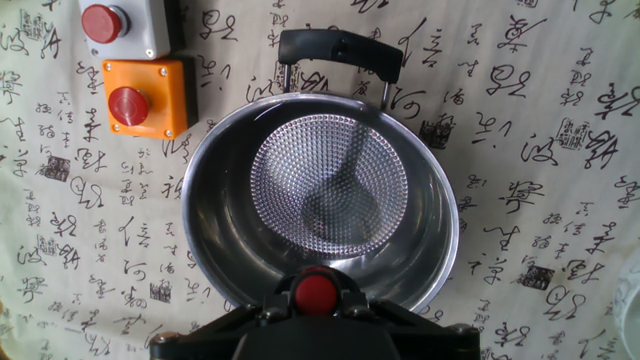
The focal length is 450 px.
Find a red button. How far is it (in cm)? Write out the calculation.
Location: (127, 101)
Edges: (113, 91), (142, 120)
Size in the image = sqrt((142 - 113)^2 + (120 - 91)^2) = 41 px
Real size: about 3.9 cm
Distance = focal length * real size / size in the image = 450 * 3.9 / 41 = 42.8 cm
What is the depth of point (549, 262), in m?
0.534
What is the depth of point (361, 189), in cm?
52.7
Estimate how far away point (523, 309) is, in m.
0.564
